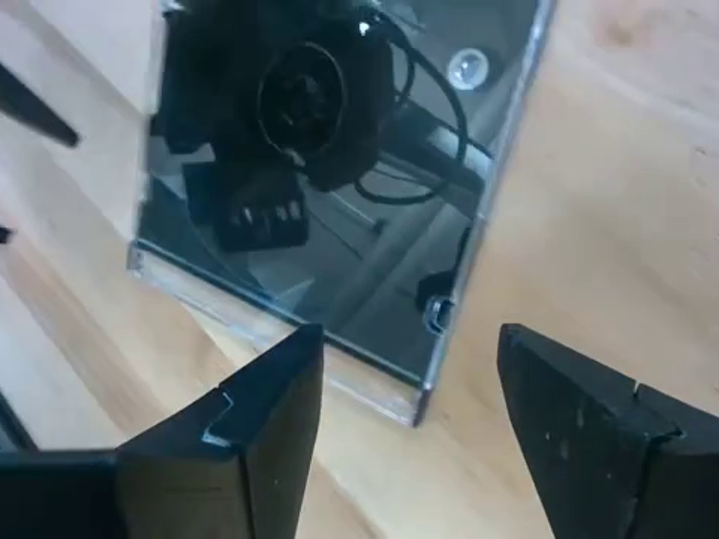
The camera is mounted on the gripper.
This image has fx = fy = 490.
[request] I need to know: is pixel [17, 228] over 42 cm from the camera? True or false?
[reply] False.
[request] Give me the depth of pixel [625, 177]. Use cm. No need to be exact. Digits only.
[reply] 10
[request] Please determine how far apart pixel [394, 177] and pixel [625, 177] are. Use cm. No need to be exact. Digits only.
[reply] 5
[request] Camera distance of pixel [214, 166] in cm? No need to be exact. Digits only.
[reply] 16
[request] Which is the closer of the two, pixel [554, 354] or pixel [337, 410]?
[reply] pixel [554, 354]
[request] What's the z-distance of pixel [394, 177] from the camera in cm? No need to be exact. Digits only.
[reply] 12
